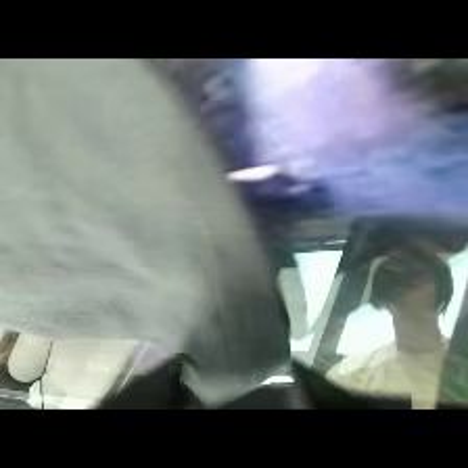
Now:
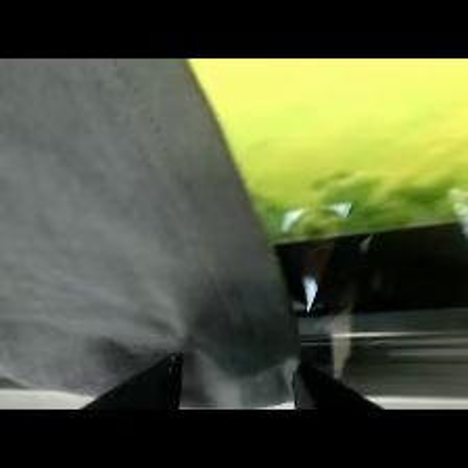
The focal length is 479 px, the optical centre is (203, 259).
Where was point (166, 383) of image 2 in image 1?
on the gripper
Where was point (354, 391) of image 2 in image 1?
on the gripper
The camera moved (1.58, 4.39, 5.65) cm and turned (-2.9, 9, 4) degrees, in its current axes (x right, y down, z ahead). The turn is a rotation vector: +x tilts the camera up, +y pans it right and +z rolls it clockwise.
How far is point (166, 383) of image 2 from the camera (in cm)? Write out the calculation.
Same point in image 1: it moves with the camera, so can't triangulate
Estimated depth ≈ 14.5 cm
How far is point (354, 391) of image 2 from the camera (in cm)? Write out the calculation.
Same point in image 1: it moves with the camera, so can't triangulate
Estimated depth ≈ 11.7 cm
